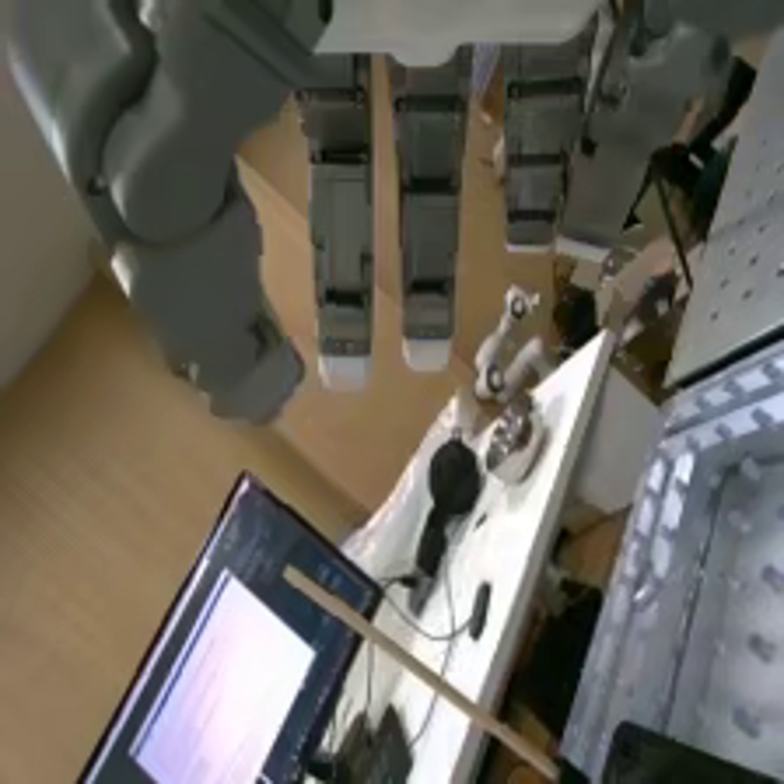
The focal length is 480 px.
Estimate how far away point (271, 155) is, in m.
3.065
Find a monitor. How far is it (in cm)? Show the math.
Position in the image: (229, 656)
Edges: (159, 627), (329, 717)
Span in pixels = sqrt((329 - 159)**2 + (717 - 627)**2) = 192 px
Physical span ~ 33.2 cm
Depth = focal length * physical span / span in pixels = 480 * 33.2 / 192 = 83.0 cm
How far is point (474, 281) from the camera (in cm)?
309.2
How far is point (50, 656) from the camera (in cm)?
220.9
